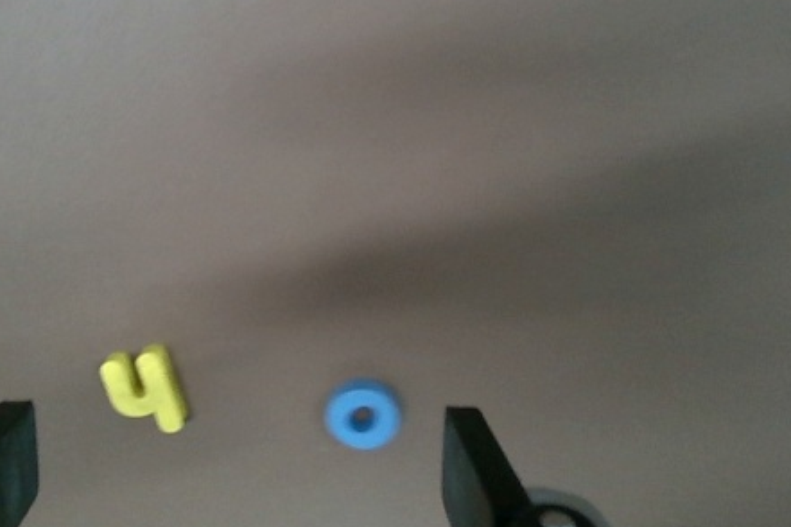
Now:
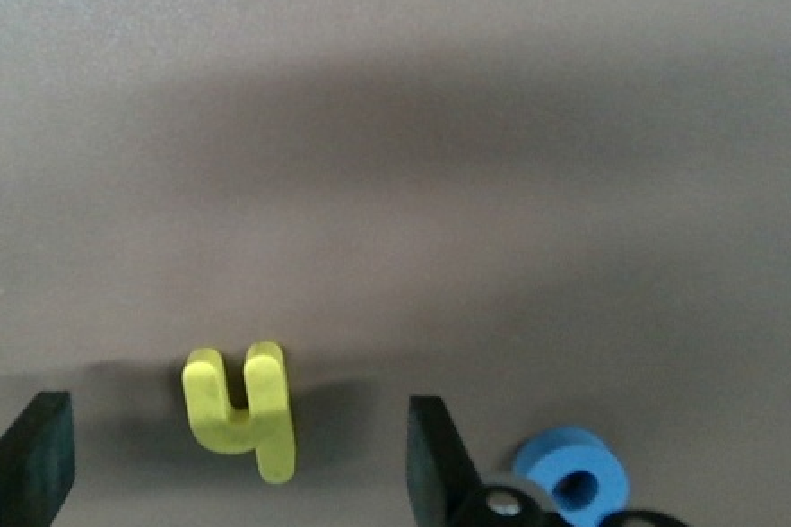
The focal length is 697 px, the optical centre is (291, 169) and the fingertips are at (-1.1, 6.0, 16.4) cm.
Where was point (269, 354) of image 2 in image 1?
[154, 352]
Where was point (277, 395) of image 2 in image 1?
[162, 377]
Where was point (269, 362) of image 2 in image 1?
[153, 358]
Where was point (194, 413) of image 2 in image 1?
[112, 393]
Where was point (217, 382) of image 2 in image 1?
[124, 373]
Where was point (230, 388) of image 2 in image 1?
[133, 375]
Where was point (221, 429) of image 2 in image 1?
[131, 402]
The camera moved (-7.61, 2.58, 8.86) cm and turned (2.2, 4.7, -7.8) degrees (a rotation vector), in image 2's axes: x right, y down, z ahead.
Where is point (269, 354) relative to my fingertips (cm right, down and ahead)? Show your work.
In image 1: (154, 352)
Lens distortion: small
Without the rotation = (154, 352) rotated by (-2.2, -4.7, 7.8) degrees = (65, 360)
Disparity in x = 65 − 269 = -204 px
Pixels from centre = 65 − 291 = -226 px
Depth = (focal length × move right − pixels from centre × move ahead) ÷ disparity = (697 × (-7.61) − (-226) × 8.86) ÷ (-204) = (-5304.17 − (-2002.36)) ÷ (-204) = -3301.81 ÷ (-204) = 16.2 cm
Right of the camera = (x − centre x) × depth ÷ focal length = (269 − 291) × 16.2 ÷ 697 = -0.5 cm
Down from the camera = (y − centre y) × depth ÷ focal length = (354 − 169) × 16.2 ÷ 697 = 4.3 cm
Offset = (right, down, depth) − fingertips = (-0.5, 4.3, 16.2) − (-1.1, 6.0, 16.4) = (0.6, -1.7, -0.2) cm
Between the fingers? maybe
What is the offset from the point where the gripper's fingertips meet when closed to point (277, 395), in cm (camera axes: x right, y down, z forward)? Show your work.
In image 1: (162, 377)
Lens distortion: small
Without the rotation = (162, 377) rotated by (-2.2, -4.7, 7.8) degrees = (70, 387)
Disparity in x = 70 − 277 = -207 px
Pixels from centre = 70 − 291 = -221 px
Depth = (focal length × move right − pixels from centre × move ahead) ÷ disparity = (697 × (-7.61) − (-221) × 8.86) ÷ (-207) = (-5304.17 − (-1958.06)) ÷ (-207) = -3346.11 ÷ (-207) = 16.2 cm
Right of the camera = (x − centre x) × depth ÷ focal length = (277 − 291) × 16.2 ÷ 697 = -0.3 cm
Down from the camera = (y − centre y) × depth ÷ focal length = (395 − 169) × 16.2 ÷ 697 = 5.3 cm
Offset = (right, down, depth) − fingertips = (-0.3, 5.3, 16.2) − (-1.1, 6.0, 16.4) = (0.8, -0.7, -0.2) cm
Between the fingers? yes
